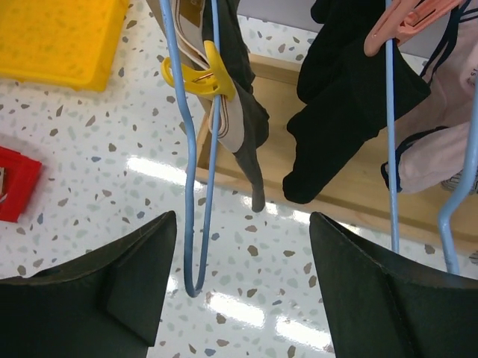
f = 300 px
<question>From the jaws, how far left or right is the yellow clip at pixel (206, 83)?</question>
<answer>Left: 2.2 cm</answer>
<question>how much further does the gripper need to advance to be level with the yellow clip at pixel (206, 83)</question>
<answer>7.6 cm</answer>
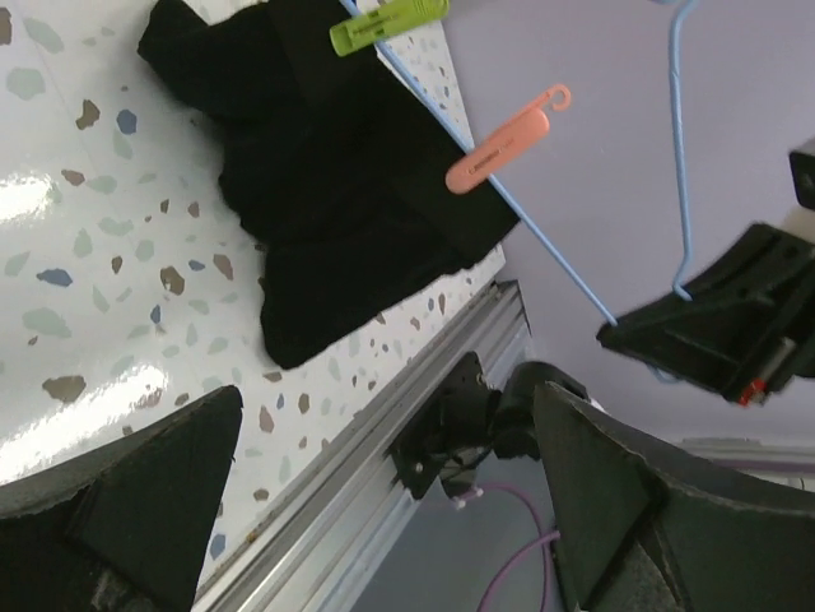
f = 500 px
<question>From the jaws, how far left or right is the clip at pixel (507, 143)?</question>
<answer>Right: 5.2 cm</answer>
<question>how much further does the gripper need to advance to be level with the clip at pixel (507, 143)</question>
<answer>13.4 cm</answer>
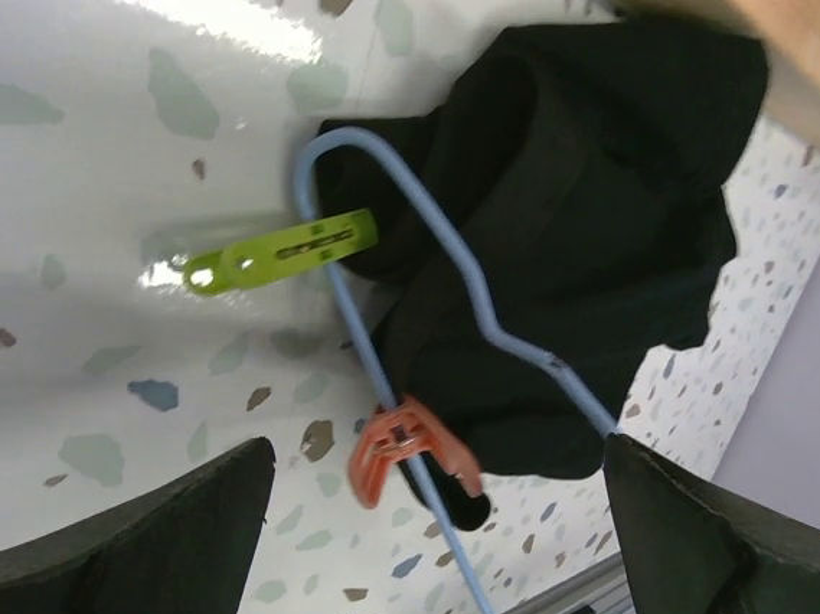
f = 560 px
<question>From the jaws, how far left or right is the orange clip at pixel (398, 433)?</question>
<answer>Left: 1.6 cm</answer>
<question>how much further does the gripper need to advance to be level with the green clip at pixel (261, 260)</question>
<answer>3.8 cm</answer>
